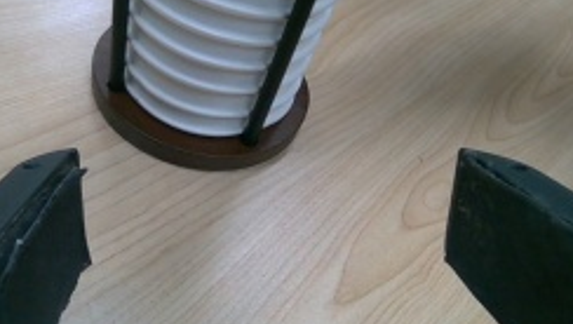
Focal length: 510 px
which is deeper point <34, 76> or point <156, 10>
[1] point <34, 76>
[2] point <156, 10>
Answer: 1
Report the depth value at point <200, 271>.
[1] 19.2 centimetres
[2] 36.9 centimetres
Answer: 1
Quick one: depth of point <496, 212>?
[1] 4.4 centimetres
[2] 8.1 centimetres
Answer: 2
